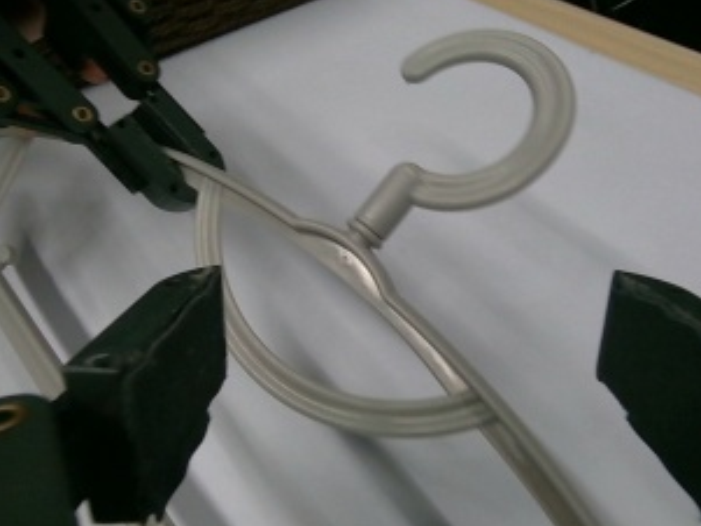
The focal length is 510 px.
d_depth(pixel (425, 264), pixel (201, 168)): 46mm
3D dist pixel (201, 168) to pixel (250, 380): 82mm
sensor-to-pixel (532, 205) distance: 249mm
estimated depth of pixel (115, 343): 68mm
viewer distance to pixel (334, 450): 177mm
